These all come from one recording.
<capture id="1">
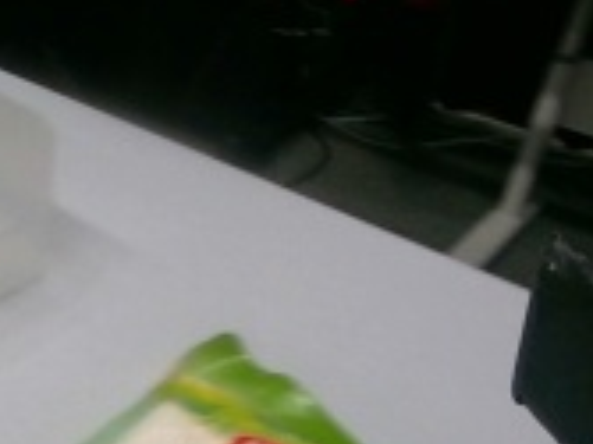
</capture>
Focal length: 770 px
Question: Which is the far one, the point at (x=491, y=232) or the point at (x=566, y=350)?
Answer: point at (x=491, y=232)

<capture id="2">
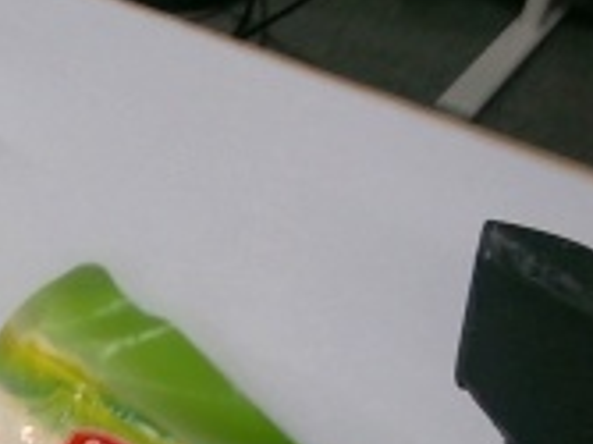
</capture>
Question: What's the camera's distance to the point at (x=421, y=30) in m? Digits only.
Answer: 1.76

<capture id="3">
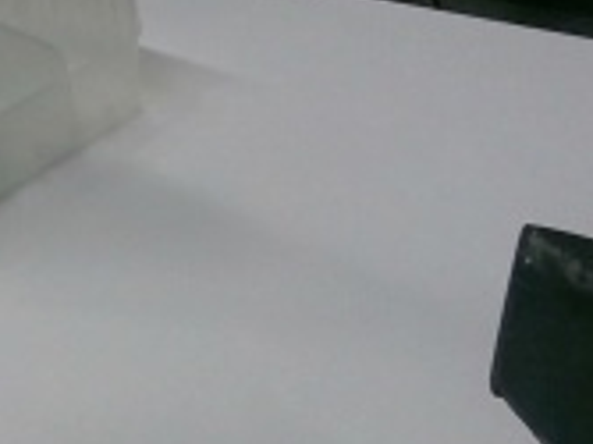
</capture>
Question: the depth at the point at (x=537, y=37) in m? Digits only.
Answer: 0.50

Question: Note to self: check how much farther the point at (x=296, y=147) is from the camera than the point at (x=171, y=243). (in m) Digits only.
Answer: 0.06

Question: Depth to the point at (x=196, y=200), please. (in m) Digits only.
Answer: 0.39

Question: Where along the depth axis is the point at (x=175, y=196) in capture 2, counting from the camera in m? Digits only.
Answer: 0.33

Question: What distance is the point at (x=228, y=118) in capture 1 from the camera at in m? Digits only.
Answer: 1.95

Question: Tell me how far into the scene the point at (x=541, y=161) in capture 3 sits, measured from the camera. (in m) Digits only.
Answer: 0.41

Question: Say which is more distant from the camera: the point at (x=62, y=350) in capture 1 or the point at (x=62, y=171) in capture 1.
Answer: point at (x=62, y=171) in capture 1

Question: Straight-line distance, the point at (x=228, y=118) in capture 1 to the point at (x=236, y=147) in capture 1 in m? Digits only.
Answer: 0.09

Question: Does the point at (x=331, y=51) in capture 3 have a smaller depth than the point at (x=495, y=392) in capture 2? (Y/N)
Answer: N.

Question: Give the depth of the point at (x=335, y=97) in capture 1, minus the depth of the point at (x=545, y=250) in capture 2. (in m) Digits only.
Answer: 2.20

